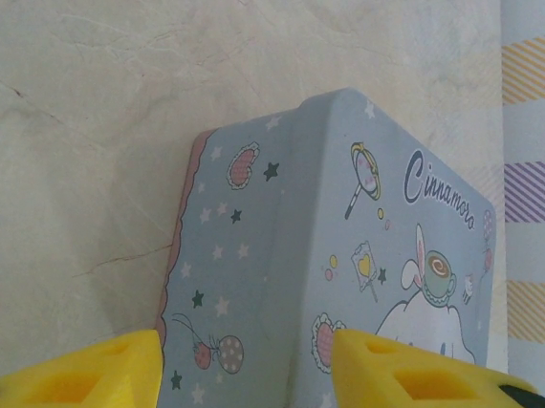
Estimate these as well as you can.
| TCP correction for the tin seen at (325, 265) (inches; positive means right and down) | [+1, +0] |
